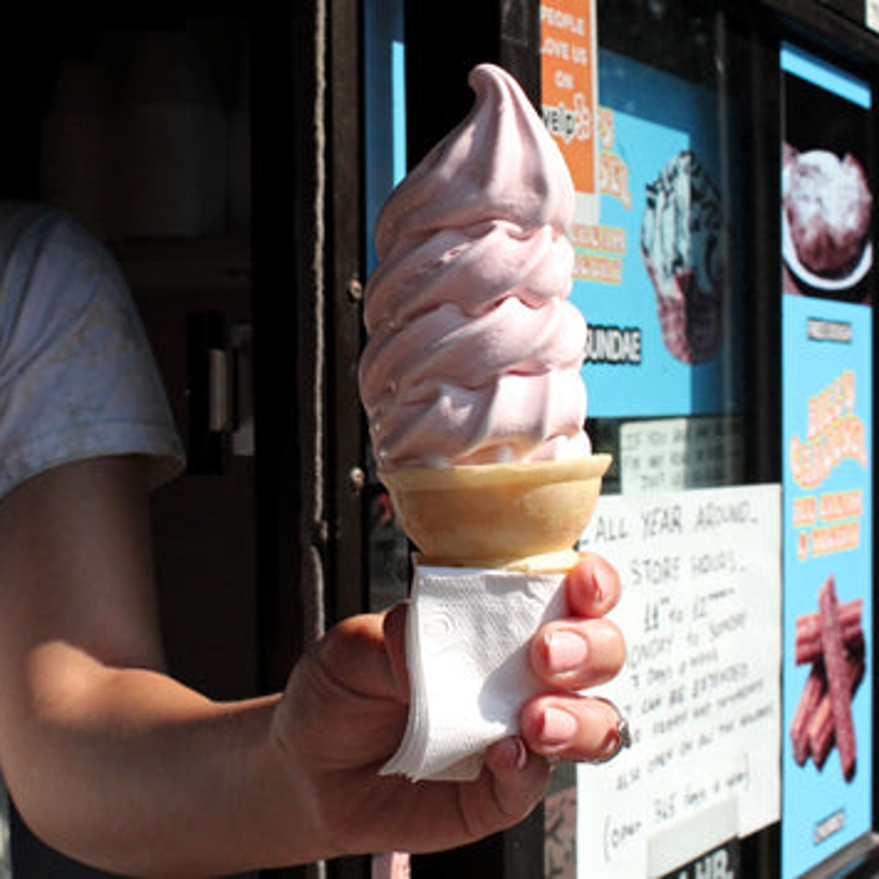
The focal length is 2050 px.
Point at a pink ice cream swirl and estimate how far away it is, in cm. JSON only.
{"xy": [479, 298], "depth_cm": 56.9}
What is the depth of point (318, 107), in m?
0.715
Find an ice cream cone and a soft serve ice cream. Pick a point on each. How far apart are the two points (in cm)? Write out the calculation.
Ice cream cone: at (496, 511), depth: about 56.4 cm
Soft serve ice cream: at (479, 417), depth: about 56.5 cm
Gap in the image plane: about 2.6 cm
Depth gap = 56.5 - 56.4 = 0.1 cm
Straight-line distance = sqrt(gap in the image plane^2 + depth gap^2) = sqrt(2.6^2 + 0.1^2) = 2.6 cm
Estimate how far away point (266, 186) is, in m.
0.724
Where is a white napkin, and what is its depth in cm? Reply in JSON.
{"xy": [469, 664], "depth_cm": 54.6}
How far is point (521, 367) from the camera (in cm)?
57.2
